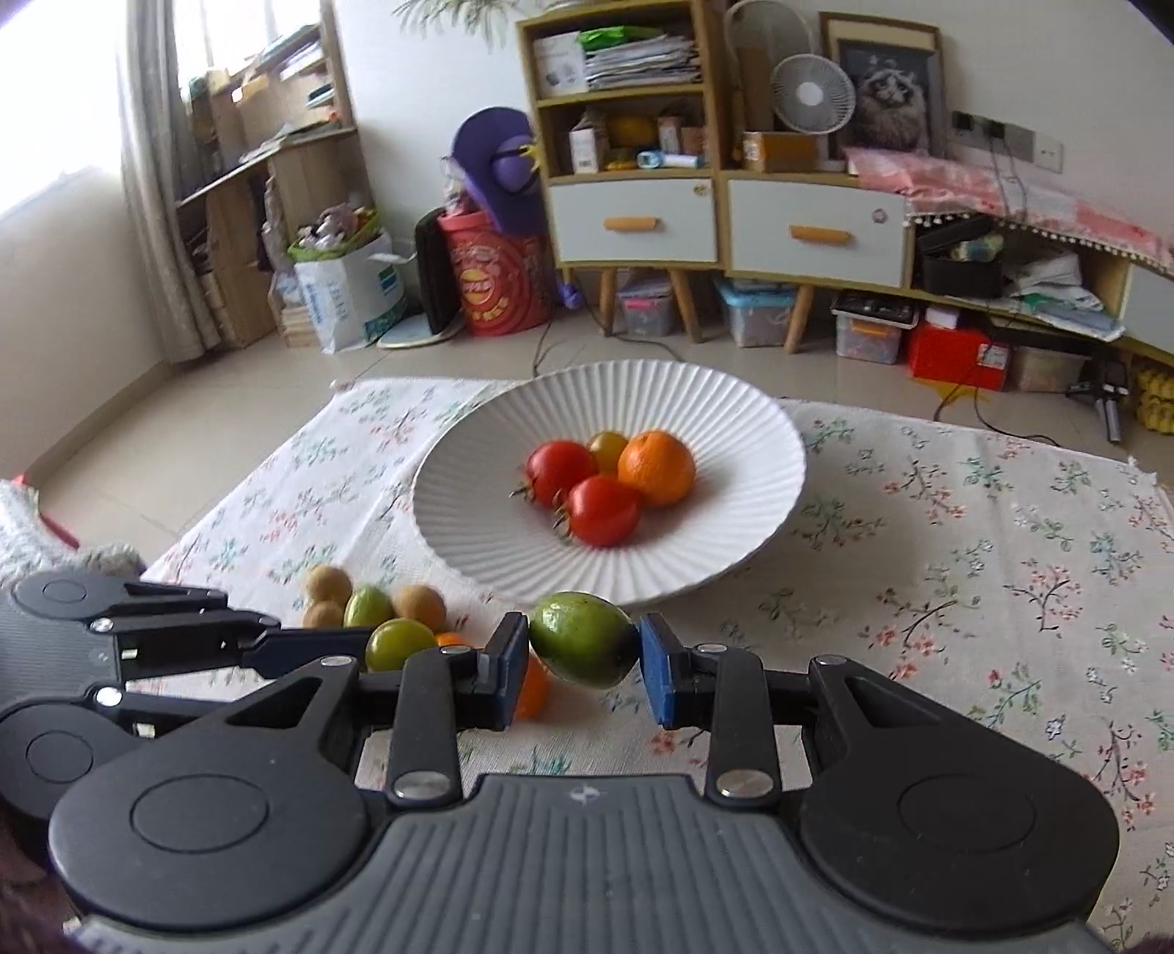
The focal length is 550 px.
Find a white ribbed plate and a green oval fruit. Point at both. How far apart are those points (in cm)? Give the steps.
White ribbed plate: at (495, 538), depth ≈ 27.1 cm
Green oval fruit: at (585, 637), depth ≈ 13.7 cm
Gap across the image ≈ 4.7 cm
Depth gap = 27.1 - 13.7 = 13.4 cm
Distance = √(gap across the image² + depth gap²) = √(4.7² + 13.4²) = 14.2 cm
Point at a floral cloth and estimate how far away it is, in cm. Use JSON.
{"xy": [1000, 574], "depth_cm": 22.7}
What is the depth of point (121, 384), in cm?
159.7
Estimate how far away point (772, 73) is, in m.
0.81
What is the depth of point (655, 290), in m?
1.17
